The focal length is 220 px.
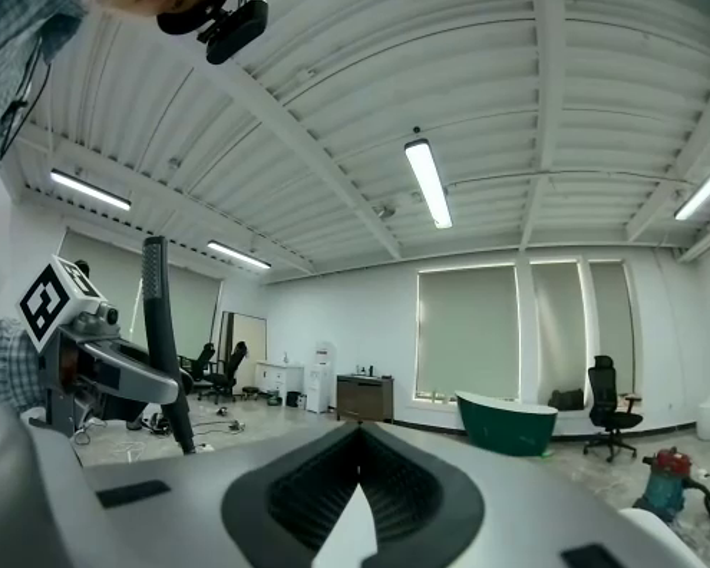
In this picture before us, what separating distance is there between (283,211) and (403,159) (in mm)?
1726

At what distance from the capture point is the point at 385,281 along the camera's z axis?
386.1 cm

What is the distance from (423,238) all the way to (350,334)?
2.095 metres

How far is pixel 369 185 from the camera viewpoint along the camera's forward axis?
2.350m

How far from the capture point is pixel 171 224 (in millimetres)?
3063

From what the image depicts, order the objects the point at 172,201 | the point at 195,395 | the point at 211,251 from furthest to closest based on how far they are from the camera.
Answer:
1. the point at 211,251
2. the point at 195,395
3. the point at 172,201

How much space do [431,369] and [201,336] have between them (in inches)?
186.26

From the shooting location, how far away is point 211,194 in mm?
2453

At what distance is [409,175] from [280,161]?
1333mm

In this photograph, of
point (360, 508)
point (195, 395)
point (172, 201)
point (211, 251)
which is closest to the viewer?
point (360, 508)

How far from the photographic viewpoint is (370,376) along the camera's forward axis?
3.356 meters

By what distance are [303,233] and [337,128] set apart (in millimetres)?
1920

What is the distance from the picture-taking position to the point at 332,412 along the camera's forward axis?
11.221 ft

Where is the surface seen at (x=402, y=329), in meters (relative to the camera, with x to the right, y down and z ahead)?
(0.788, 0.743, 3.451)

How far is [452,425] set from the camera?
2.549 metres

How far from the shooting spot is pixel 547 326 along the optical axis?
239.5cm

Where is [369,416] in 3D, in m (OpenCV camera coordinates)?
(0.204, 1.931, 2.768)

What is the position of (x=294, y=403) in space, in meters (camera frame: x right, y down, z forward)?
(-1.176, 2.269, 3.646)

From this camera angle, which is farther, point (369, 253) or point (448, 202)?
point (369, 253)

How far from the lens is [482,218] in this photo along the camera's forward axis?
2.639m

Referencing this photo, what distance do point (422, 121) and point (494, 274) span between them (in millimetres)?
2538

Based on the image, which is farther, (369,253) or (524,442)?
(369,253)

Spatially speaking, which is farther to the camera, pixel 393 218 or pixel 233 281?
pixel 233 281
